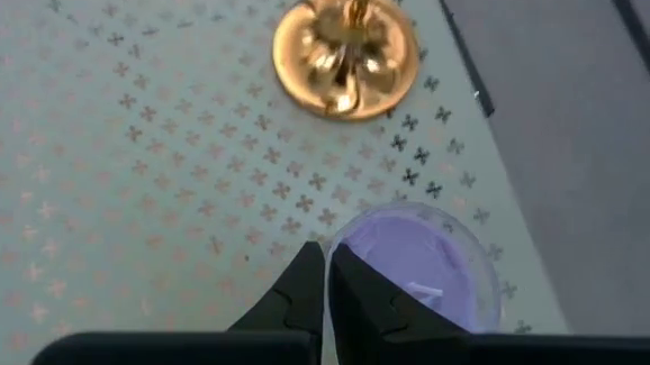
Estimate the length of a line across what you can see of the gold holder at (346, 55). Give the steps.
Physical size ~ 6.4 cm
Edges: (273, 56), (418, 56)
Apparent size = 418 - 273 = 145 px
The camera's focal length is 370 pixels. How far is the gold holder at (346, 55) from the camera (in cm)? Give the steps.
Distance = focal length * physical size / apparent size = 370 * 6.4 / 145 = 16.3 cm
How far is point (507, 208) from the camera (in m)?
0.180
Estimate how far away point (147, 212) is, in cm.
14.1
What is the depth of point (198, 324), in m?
0.130
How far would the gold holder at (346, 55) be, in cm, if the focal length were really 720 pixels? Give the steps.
Distance = focal length * physical size / apparent size = 720 * 6.4 / 145 = 31.8 cm
